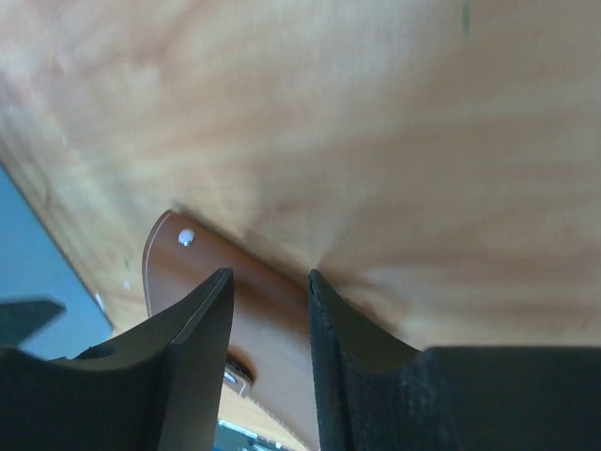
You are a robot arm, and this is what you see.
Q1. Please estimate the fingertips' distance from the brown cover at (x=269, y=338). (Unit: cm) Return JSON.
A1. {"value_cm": 3.0}

